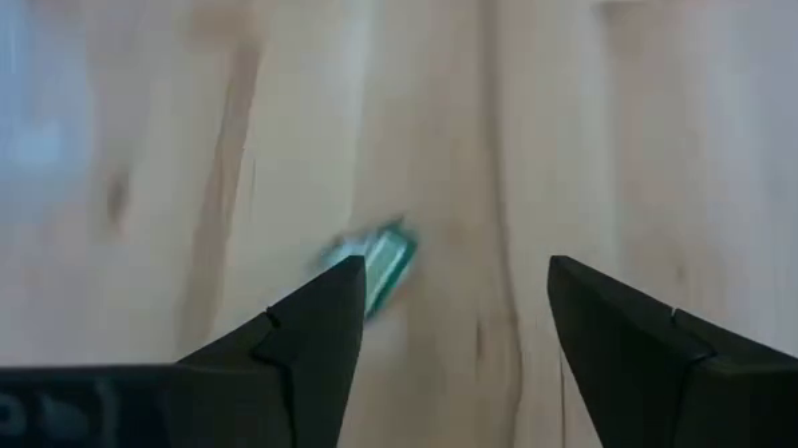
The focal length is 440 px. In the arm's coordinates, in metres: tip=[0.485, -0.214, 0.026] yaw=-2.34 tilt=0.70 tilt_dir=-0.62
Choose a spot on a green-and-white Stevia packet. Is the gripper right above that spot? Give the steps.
Green-and-white Stevia packet: at (378, 264)
Spot straight below the gripper: (471, 296)
Gap right in the image ≈ -0.027 m
Gap up in the image ≈ 0.008 m
Image right, in the arm's axes = (cos(yaw), sin(yaw)) = (cos(-2.34), sin(-2.34)) = (-0.696, -0.718)
Image up, in the arm's axes = (-sin(yaw), cos(yaw)) = (0.718, -0.696)
Move = gap right × image right + gap up × image up = -0.027 × (-0.696, -0.718) + 0.008 × (0.718, -0.696) = (0.025, 0.014) m
Target = tip + move = (0.485, -0.214) + (0.025, 0.014) = (0.510, -0.200) m
Length of the move = √(0.025² + 0.014²) = 0.029 m
Lined up (within 0.02 m)? 0.029 ≥ 0.02, so no
